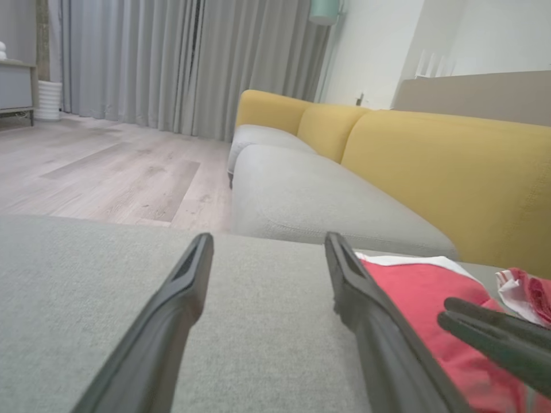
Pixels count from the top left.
1. Based on this photo, what's the distance between the point at (23, 142) and the garment at (415, 286)?
A) 519 centimetres
B) 247 centimetres
C) 170 centimetres
D) 358 centimetres
B) 247 centimetres
2. Straight-line distance, the point at (20, 271) to the point at (93, 245)?
A) 30 centimetres
B) 15 centimetres
C) 8 centimetres
C) 8 centimetres
3. Which is closer: the point at (93, 245), the point at (20, 271)?
A) the point at (93, 245)
B) the point at (20, 271)
B) the point at (20, 271)
4. depth of the point at (198, 14)
A) 196 centimetres
B) 311 centimetres
B) 311 centimetres
5. Which is closest to the camera between the garment at (415, 286) and the point at (256, 74)?
A) the garment at (415, 286)
B) the point at (256, 74)
A) the garment at (415, 286)
6. Camera-wise, the point at (260, 370) or the point at (92, 261), which is closer?
A) the point at (260, 370)
B) the point at (92, 261)
A) the point at (260, 370)
7. How far into the scene is the point at (23, 142), counting from the camera?
A) 110 centimetres
B) 301 centimetres
C) 497 centimetres
D) 182 centimetres
D) 182 centimetres
